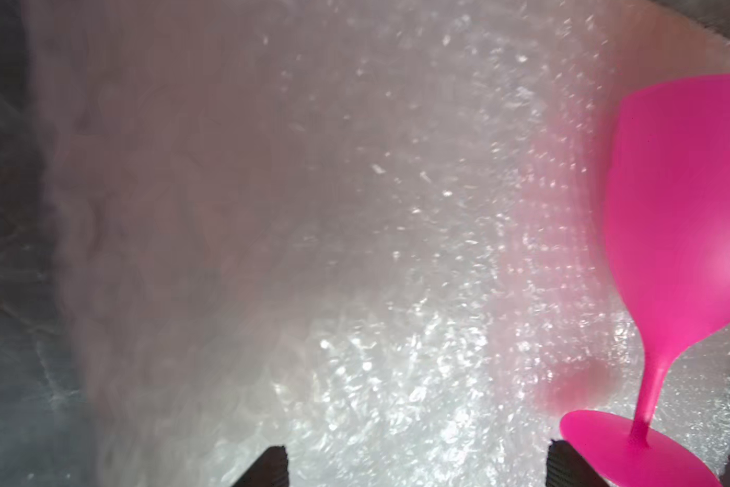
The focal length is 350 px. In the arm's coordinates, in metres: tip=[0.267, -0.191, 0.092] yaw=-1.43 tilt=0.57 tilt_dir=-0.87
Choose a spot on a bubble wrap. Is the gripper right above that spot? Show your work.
Bubble wrap: at (419, 332)
Spot straight below the gripper: (352, 369)
Gap right in the picture ≈ 0.028 m
Gap up in the picture ≈ 0.012 m
Picture right, in the arm's axes = (cos(yaw), sin(yaw)) = (cos(-1.43), sin(-1.43)) = (0.140, -0.990)
Picture up, in the arm's axes = (-sin(yaw), cos(yaw)) = (0.990, 0.140)
Move = gap right × picture right + gap up × picture up = 0.028 × (0.140, -0.990) + 0.012 × (0.990, 0.140) = (0.016, -0.026) m
Goal = tip + move = (0.267, -0.191) + (0.016, -0.026) = (0.283, -0.217) m
Distance to move = √(0.016² + (-0.026)²) = 0.031 m
Lined up (within 0.02 m)? 0.031 ≥ 0.02, so no
